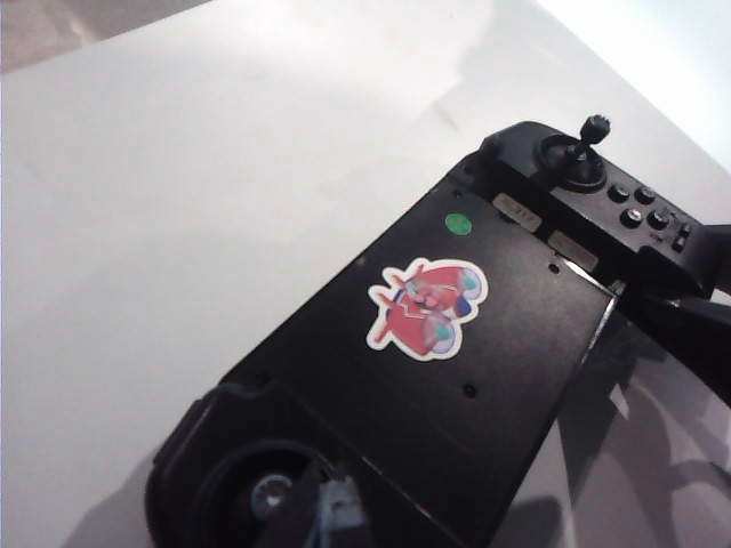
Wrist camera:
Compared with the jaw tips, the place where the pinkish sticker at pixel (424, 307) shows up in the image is higher.
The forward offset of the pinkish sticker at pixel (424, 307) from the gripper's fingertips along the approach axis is 0.084 meters.
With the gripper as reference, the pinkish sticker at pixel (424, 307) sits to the right.
